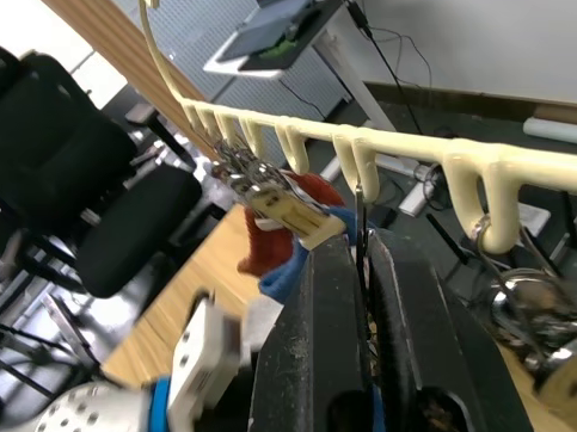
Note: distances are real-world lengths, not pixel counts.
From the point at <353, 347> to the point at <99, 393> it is 10.5 inches.
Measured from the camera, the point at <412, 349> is 2.5 inches away.
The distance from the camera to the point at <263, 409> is 2.4 inches.
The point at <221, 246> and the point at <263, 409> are 24.8 inches apart.
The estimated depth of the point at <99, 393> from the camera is 11.3 inches.
